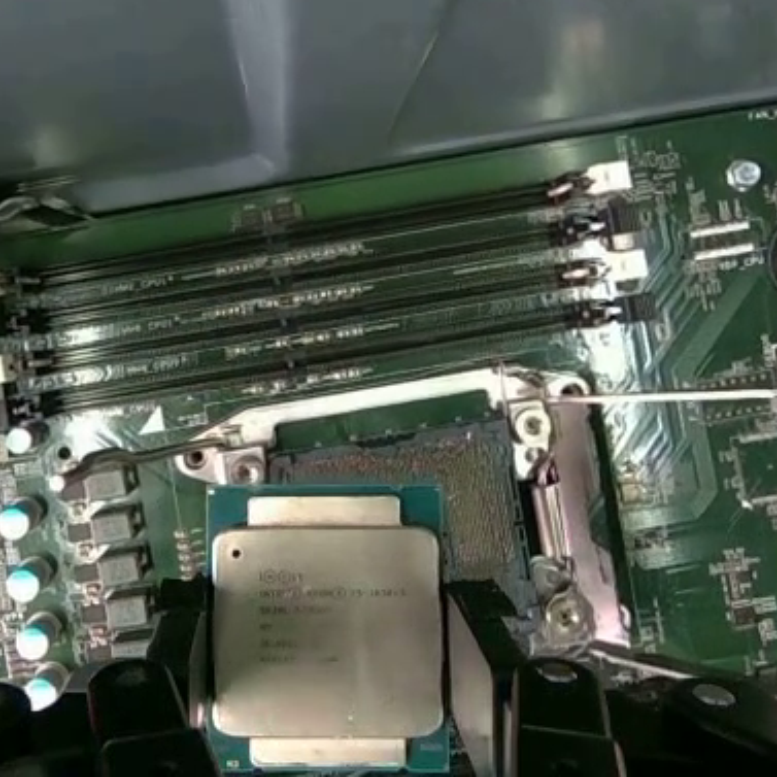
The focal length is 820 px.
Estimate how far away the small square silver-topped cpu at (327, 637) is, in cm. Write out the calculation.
Physical size ≈ 3.7 cm
Opposite edges: (327, 526), (327, 736)
Apparent size = 736 - 526 = 210 px
Distance = focal length × physical size / apparent size = 820 × 3.7 / 210 = 14.4 cm
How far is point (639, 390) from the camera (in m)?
0.200
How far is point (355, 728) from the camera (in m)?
0.146
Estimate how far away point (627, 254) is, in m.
0.185
